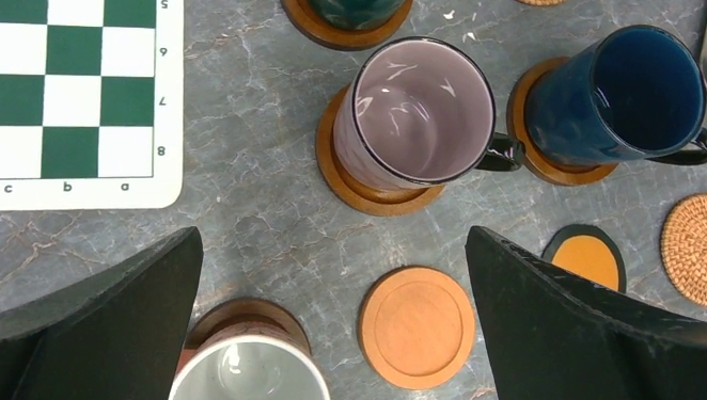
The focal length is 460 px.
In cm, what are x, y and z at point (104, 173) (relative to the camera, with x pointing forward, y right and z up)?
(31.7, -17.5, 1.9)

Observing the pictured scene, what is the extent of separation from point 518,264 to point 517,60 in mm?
329

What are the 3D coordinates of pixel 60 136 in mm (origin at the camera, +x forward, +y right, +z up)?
(312, -204, 45)

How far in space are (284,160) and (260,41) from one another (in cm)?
9.4

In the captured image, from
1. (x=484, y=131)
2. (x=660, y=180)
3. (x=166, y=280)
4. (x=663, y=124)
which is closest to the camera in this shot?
(x=166, y=280)

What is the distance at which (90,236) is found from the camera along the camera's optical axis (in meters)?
0.31

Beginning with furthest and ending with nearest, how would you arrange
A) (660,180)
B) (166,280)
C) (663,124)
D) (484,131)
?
(660,180) > (663,124) > (484,131) > (166,280)

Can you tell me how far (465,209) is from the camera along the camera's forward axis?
372mm

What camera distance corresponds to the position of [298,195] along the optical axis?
34.5 centimetres

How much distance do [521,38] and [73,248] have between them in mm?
387

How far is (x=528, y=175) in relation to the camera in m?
0.39

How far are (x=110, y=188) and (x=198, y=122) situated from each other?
0.08m

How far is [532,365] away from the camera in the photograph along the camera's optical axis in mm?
104

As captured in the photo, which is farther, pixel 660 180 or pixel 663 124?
pixel 660 180

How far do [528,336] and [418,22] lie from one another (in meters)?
0.32

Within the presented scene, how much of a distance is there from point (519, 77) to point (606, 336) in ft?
1.17

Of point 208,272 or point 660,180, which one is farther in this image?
point 660,180

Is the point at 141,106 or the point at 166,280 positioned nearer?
the point at 166,280

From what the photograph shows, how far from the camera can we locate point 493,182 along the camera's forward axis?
37.9 cm

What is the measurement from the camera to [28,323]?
0.07 m

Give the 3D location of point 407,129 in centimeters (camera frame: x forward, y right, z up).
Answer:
(35.4, 4.1, 5.4)

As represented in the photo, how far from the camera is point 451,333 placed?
0.35 metres

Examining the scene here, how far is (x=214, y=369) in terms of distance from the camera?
30.7 centimetres
